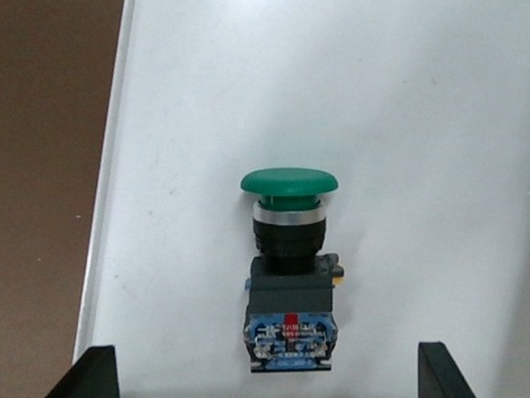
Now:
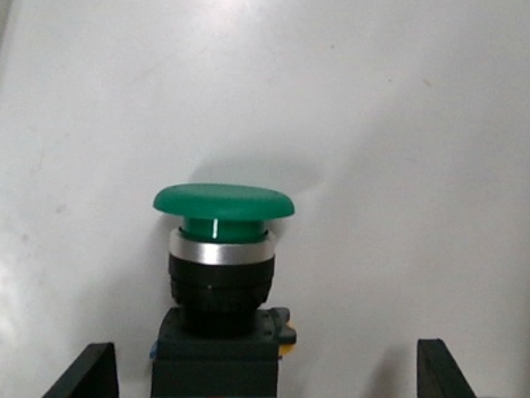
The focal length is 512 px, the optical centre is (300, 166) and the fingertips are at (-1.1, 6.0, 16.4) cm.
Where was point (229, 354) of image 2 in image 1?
[298, 284]
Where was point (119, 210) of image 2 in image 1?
[214, 188]
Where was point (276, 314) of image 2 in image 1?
[328, 258]
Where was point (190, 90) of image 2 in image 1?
[257, 99]
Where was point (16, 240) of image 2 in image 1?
[145, 215]
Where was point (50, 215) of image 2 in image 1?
[166, 196]
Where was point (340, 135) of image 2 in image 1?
[369, 124]
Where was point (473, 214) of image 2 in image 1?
[473, 178]
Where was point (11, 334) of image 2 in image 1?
[146, 278]
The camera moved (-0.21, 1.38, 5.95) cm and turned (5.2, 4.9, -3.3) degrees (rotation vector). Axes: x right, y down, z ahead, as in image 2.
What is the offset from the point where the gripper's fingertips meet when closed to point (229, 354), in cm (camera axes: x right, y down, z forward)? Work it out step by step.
In image 1: (298, 284)
Lens distortion: small
Corrected for the turn = (298, 284) rotated by (-5.2, -4.9, 3.3) degrees = (245, 333)
Shift in y = 333 - 354 = -21 px
Pixels from centre = 333 - 166 = 167 px
Depth = (focal length · move down - pixels from centre · move ahead) / shift = (512 · 1.38 - 167 · 5.95) / (-21) = (706.56 - 993.65) / (-21) = -287.09 / (-21) = 13.7 cm
Right of the camera = (x - centre x) · depth / focal length = (229 - 300) · 13.7 / 512 = -1.9 cm
Down from the camera = (y - centre y) · depth / focal length = (354 - 166) · 13.7 / 512 = 5.0 cm
Offset = (right, down, depth) - fingertips = (-1.9, 5.0, 13.7) - (-1.1, 6.0, 16.4) = (-0.8, -1.0, -2.7) cm
Between the fingers? maybe
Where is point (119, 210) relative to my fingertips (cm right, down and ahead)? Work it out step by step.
In image 1: (214, 188)
Lens distortion: small
Corrected for the turn = (214, 188) rotated by (-5.2, -4.9, 3.3) degrees = (165, 229)
Shift in x = 165 - 119 = 46 px
Pixels from centre = 165 - 300 = -135 px
Depth = (focal length · move right - pixels from centre · move ahead) / shift = (512 · (-0.21) - (-135) · 5.95) / 46 = (-107.52 - (-803.25)) / 46 = 695.73 / 46 = 15.1 cm
Right of the camera = (x - centre x) · depth / focal length = (119 - 300) · 15.1 / 512 = -5.3 cm
Down from the camera = (y - centre y) · depth / focal length = (210 - 166) · 15.1 / 512 = 1.3 cm
Offset = (right, down, depth) - fingertips = (-5.3, 1.3, 15.1) - (-1.1, 6.0, 16.4) = (-4.2, -4.7, -1.3) cm
Between the fingers? no
